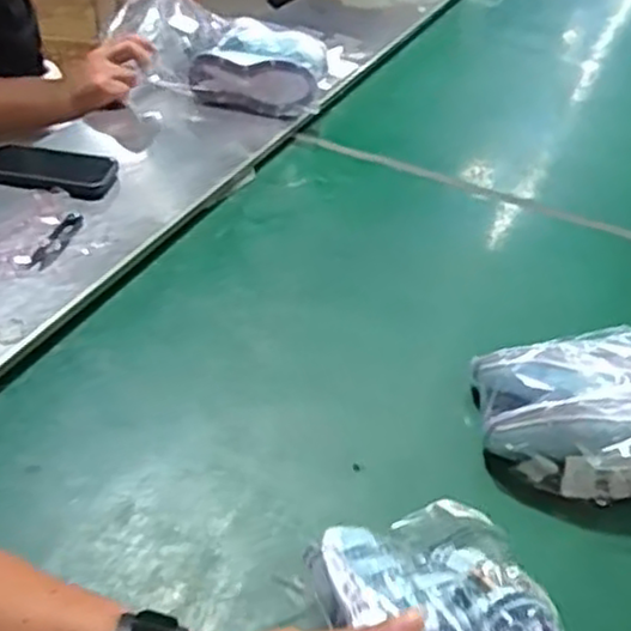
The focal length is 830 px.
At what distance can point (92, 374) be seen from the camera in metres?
0.79

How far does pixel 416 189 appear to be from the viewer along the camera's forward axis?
1114mm

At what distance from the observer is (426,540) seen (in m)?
0.58

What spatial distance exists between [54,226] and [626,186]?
1037 millimetres

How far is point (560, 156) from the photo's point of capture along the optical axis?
1502mm

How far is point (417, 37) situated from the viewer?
1.63 meters

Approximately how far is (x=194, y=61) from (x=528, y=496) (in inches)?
31.69

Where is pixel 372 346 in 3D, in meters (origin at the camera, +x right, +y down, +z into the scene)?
(0.059, 0.032, 0.853)

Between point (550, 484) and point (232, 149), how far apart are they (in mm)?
662

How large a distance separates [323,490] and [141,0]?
0.91m

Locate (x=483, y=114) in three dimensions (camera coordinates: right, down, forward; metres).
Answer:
(0.298, -0.357, 1.484)

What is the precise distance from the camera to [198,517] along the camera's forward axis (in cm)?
65.8

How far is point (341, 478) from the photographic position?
70.4 centimetres

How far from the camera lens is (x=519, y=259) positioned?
3.222 feet

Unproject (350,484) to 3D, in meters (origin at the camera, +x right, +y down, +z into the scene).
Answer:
(0.030, 0.144, 0.700)

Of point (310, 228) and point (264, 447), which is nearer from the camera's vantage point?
point (264, 447)

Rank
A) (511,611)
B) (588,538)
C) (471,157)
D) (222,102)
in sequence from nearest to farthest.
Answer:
1. (511,611)
2. (588,538)
3. (222,102)
4. (471,157)

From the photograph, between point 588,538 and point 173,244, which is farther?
point 173,244

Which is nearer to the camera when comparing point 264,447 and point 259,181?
point 264,447

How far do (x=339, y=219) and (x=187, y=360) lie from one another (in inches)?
13.04

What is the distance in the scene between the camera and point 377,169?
1.17 meters

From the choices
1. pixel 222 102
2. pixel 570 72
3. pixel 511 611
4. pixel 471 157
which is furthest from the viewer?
pixel 570 72

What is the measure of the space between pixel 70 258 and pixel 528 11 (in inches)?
50.91
